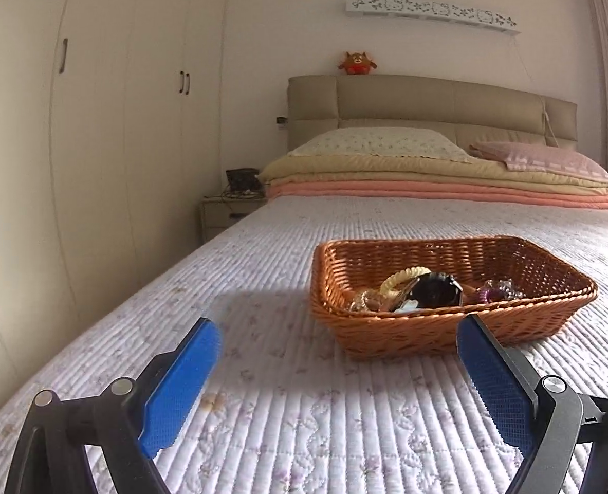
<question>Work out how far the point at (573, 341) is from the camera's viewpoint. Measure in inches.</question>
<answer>9.0</answer>
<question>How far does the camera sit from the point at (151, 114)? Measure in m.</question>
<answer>1.249</answer>
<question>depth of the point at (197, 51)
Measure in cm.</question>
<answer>151.9</answer>
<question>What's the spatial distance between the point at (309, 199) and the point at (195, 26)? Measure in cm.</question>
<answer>133.3</answer>
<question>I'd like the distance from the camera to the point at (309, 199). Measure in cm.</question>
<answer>107.2</answer>
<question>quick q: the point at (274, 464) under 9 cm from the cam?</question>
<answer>No.</answer>
